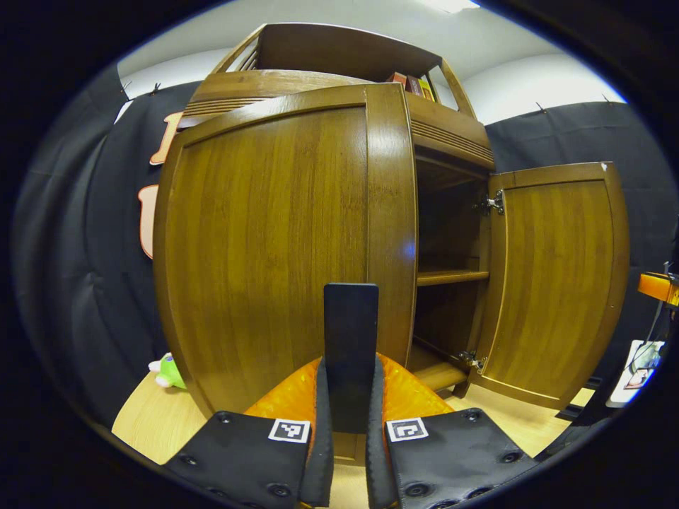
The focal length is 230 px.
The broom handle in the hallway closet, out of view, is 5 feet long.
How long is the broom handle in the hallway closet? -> The broom handle is 5 feet long.
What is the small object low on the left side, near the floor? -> A green and white soft toy
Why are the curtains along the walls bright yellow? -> The curtains along the walls are black, not bright yellow.
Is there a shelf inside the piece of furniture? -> Yes, there is a shelf inside it.
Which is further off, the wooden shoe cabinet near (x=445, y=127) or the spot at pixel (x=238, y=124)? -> the wooden shoe cabinet near (x=445, y=127)
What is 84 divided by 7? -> It's 12
